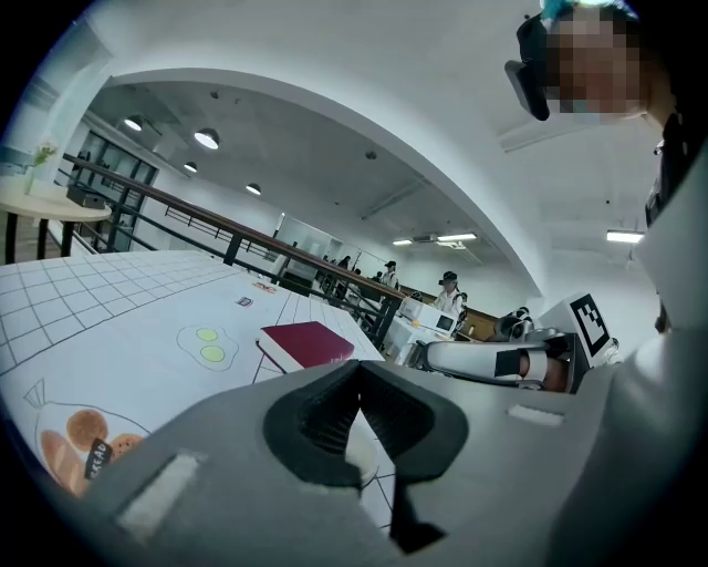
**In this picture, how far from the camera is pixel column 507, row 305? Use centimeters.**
307.1 centimeters

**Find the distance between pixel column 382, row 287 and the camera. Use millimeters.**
1286 millimeters

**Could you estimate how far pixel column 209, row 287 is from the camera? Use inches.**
18.3 inches

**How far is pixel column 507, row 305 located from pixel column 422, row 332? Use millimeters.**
3339 millimeters

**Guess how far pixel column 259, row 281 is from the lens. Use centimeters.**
80.5 centimeters

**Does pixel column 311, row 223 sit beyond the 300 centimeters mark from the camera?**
yes

